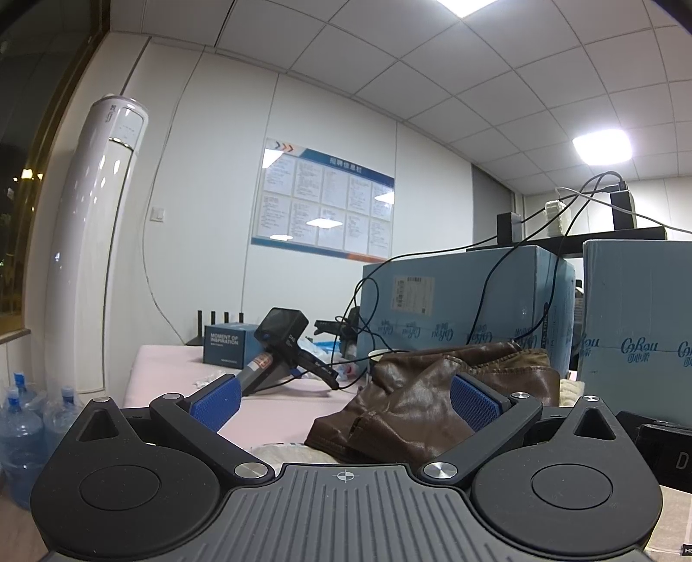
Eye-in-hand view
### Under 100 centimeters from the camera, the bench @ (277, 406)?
yes

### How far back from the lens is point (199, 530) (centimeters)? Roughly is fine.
4 centimeters

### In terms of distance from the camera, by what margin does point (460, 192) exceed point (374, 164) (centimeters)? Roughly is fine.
64 centimeters

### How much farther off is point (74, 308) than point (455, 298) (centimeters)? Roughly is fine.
47 centimeters

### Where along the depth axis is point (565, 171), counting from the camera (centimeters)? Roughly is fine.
302 centimeters

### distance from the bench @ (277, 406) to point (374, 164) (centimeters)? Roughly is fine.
250 centimeters

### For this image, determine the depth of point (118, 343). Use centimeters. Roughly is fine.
155 centimeters

